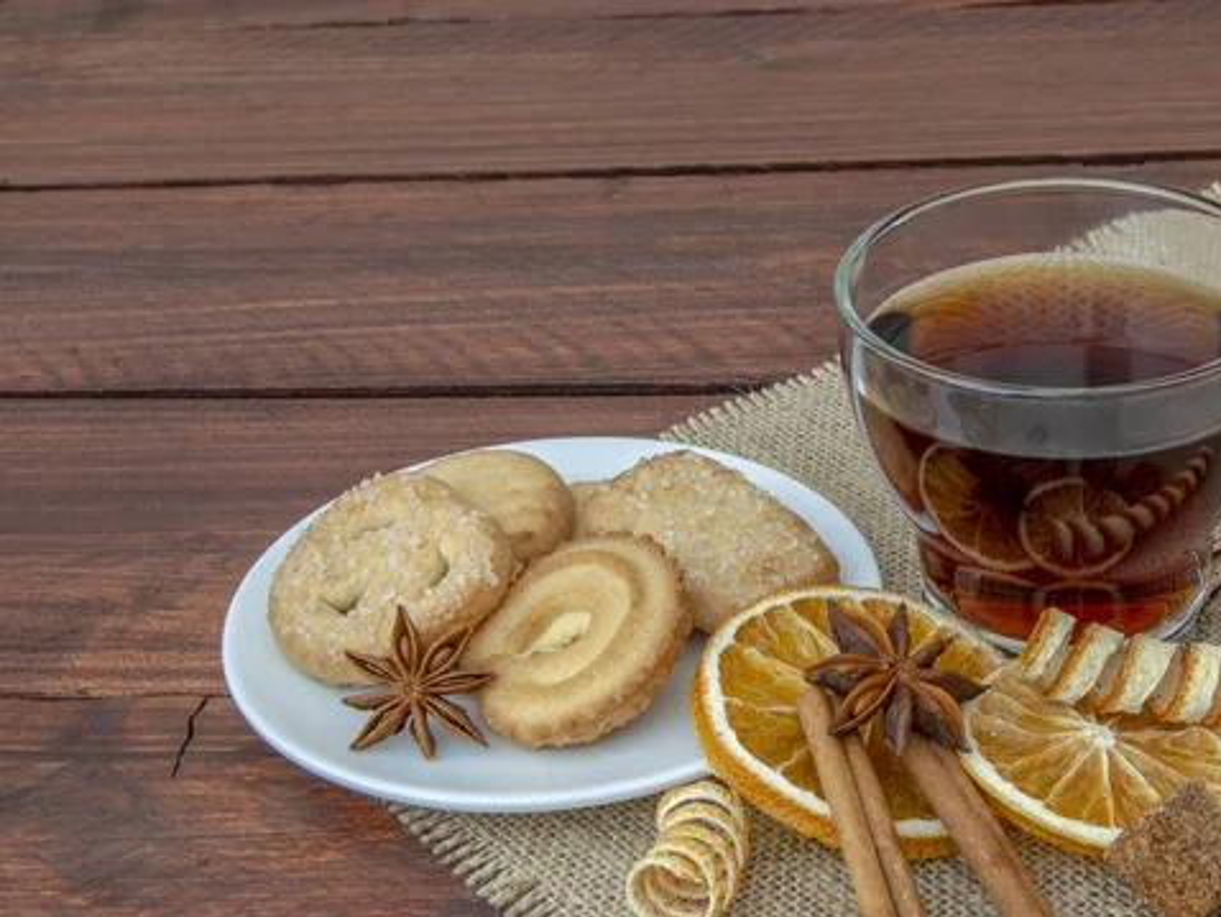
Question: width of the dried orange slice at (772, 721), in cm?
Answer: Around 5.5 cm, I'd say.

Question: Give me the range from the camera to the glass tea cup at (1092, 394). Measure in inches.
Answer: It's 21.3 in away.

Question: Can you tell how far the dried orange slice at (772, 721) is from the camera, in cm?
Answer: About 55.6 cm.

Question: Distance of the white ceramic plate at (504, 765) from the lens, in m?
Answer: Its depth is about 0.556 m.

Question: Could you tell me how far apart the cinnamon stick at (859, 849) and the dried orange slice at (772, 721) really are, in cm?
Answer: roughly 3.7 cm

